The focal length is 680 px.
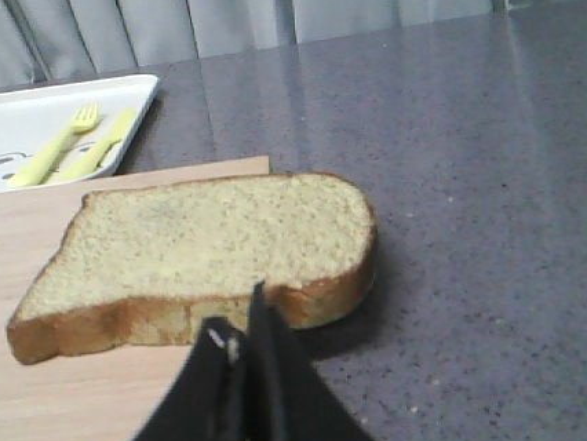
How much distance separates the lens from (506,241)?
1.066 feet

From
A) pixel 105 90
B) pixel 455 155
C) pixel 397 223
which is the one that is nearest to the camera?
pixel 397 223

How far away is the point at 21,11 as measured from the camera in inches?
28.36

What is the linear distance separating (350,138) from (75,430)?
0.983 ft

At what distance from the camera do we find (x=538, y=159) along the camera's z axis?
401mm

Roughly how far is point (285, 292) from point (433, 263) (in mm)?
92

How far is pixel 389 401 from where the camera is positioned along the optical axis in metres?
0.241

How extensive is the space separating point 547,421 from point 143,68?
62.1 centimetres

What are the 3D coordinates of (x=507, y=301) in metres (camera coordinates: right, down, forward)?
(0.085, 0.032, 0.285)

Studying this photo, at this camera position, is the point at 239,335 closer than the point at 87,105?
Yes

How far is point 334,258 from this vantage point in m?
0.265

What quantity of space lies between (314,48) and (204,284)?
0.510 m

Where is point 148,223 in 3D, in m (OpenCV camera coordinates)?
(-0.067, 0.002, 0.309)

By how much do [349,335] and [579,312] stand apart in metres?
0.087

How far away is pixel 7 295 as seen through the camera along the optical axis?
0.303 meters

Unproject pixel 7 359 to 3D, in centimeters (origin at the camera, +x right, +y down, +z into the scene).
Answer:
(-11.1, 5.4, 26.0)

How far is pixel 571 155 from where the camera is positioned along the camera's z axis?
401 millimetres

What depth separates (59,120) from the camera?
58.7 centimetres

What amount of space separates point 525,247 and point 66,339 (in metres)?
0.203

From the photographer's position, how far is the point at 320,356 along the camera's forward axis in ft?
0.877

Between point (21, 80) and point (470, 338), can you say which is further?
point (21, 80)

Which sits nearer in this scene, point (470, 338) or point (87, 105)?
point (470, 338)

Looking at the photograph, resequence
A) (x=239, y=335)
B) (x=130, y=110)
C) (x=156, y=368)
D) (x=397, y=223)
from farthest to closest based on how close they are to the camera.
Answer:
(x=130, y=110), (x=397, y=223), (x=156, y=368), (x=239, y=335)
